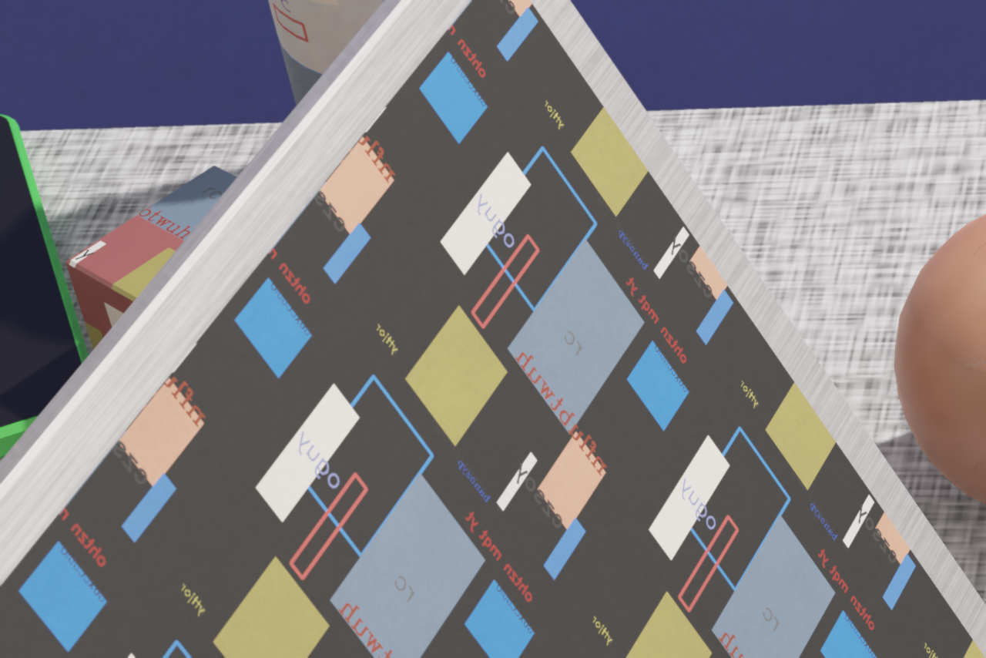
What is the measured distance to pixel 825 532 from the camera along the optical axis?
0.620 metres

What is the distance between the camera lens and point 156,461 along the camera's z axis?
0.512 metres

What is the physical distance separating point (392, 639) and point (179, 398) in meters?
0.052

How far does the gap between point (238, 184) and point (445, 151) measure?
43mm

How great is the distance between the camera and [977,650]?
0.644 metres

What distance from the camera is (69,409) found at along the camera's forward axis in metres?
0.504

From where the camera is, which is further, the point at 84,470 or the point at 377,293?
the point at 377,293

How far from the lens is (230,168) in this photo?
0.907 meters

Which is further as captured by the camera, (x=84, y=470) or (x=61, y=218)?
(x=61, y=218)

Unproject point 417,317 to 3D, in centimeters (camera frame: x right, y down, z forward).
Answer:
(-1.2, -0.2, 55.8)

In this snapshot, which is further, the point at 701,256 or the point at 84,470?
the point at 701,256

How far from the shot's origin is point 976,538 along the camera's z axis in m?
0.742

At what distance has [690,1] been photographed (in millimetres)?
986

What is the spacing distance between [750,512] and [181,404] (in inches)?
5.03

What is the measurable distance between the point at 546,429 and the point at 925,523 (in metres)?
0.100

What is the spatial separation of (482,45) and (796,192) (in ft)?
0.915

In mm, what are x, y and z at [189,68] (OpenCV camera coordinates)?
(-89, -76, 1039)

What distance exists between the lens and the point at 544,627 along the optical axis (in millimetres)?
563

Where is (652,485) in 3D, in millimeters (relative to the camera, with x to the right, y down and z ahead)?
(26, 26, 590)

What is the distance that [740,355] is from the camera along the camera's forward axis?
61.4 centimetres

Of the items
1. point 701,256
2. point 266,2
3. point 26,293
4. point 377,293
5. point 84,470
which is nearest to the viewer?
point 84,470

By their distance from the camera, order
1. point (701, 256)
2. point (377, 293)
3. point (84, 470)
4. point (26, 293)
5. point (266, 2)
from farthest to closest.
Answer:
point (266, 2)
point (26, 293)
point (701, 256)
point (377, 293)
point (84, 470)

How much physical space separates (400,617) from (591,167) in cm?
9.6
